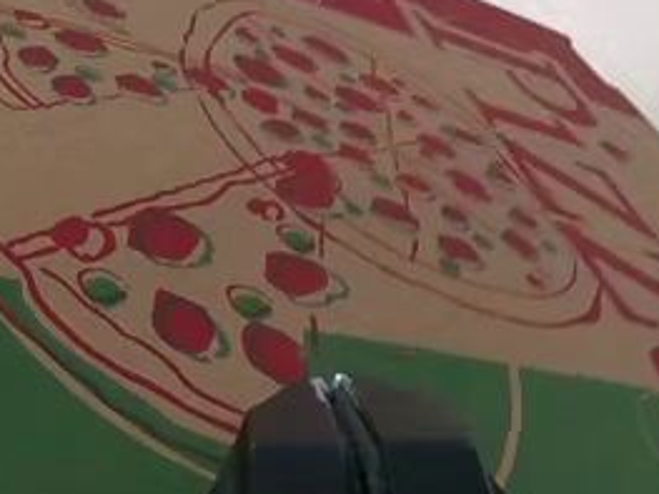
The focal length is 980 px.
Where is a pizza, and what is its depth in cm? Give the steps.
Location: (397, 171)
Edge pixels: (186, 46), (594, 288)
Span in the image = √((594 − 186)² + (288 − 46)²) = 474 px
Physical span ≈ 8.6 cm
Distance from the camera = focal length × physical span / span in the image = 980 × 8.6 / 474 = 17.8 cm
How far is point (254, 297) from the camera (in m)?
0.129
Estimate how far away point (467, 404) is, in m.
0.131
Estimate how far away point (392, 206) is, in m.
0.166
